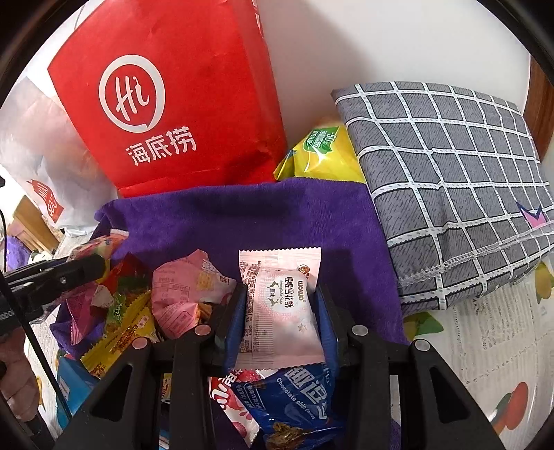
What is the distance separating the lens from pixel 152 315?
11.1 cm

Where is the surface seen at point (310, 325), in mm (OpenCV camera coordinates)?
(13, 42, 93)

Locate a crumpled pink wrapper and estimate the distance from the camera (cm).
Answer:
(187, 291), 11.5 cm

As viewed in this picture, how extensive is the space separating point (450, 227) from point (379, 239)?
0.062 m

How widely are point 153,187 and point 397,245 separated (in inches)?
10.04

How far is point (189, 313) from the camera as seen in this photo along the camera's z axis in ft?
0.345

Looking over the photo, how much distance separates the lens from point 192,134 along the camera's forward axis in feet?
0.530

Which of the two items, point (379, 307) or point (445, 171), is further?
point (445, 171)

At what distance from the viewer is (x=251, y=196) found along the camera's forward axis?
0.191m

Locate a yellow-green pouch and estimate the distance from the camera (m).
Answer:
(322, 156), 0.184 m

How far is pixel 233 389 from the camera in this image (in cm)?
7.4

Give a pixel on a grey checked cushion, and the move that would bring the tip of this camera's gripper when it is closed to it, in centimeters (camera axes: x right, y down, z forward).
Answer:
[450, 187], offset (14.8, -7.9, 1.1)

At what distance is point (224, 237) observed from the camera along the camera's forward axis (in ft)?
0.650

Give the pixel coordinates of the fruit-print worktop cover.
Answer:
[492,346]

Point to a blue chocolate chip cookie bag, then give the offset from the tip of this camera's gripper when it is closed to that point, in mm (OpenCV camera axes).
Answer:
(298, 398), offset (6, 34, -57)

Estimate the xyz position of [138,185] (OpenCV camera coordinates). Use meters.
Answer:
(-0.179, -0.063, 0.219)

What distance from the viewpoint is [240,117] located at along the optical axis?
15.2 centimetres

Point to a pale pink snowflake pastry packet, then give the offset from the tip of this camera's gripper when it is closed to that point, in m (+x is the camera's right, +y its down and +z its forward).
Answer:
[280, 305], offset (-0.001, -0.003, -0.030)

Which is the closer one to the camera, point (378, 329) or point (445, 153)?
point (378, 329)

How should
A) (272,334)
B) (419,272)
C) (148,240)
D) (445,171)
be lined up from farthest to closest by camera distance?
(148,240) → (445,171) → (419,272) → (272,334)

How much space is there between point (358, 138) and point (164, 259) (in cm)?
22.0

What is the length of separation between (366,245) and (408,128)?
13.1 centimetres

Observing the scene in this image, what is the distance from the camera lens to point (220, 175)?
20.0cm
